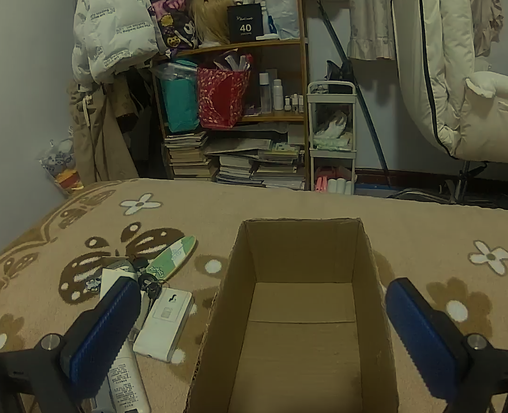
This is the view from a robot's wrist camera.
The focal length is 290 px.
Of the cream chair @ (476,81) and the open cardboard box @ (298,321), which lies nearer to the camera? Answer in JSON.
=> {"value": "open cardboard box"}
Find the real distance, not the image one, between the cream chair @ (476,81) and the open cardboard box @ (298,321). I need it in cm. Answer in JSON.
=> {"value_cm": 68.1}
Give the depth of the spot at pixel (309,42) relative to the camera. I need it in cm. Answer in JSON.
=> {"value_cm": 121.3}
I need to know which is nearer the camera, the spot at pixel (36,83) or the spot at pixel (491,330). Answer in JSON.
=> {"value": "spot at pixel (491,330)"}
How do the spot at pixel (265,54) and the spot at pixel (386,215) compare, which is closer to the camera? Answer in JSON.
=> {"value": "spot at pixel (386,215)"}
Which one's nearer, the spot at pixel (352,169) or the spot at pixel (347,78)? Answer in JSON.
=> {"value": "spot at pixel (347,78)"}
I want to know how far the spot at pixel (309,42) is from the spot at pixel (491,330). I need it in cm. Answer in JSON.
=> {"value_cm": 134.9}
